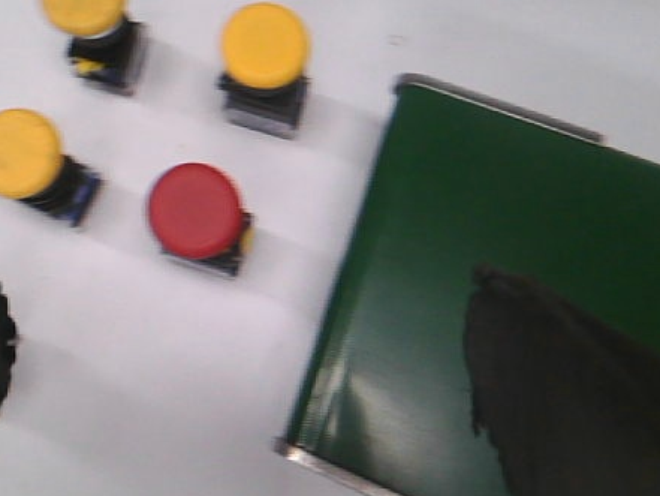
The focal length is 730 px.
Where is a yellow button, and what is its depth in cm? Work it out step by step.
Position in the image: (262, 39)
Endpoints: (222, 46), (309, 46)
Span in pixels = 309 - 222 = 87 px
Real span ≈ 3.6 cm
Distance = focal length × real span / span in pixels = 730 × 3.6 / 87 = 30.2 cm
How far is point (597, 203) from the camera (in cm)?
28.3
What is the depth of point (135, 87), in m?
0.378
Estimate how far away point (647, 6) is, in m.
0.381
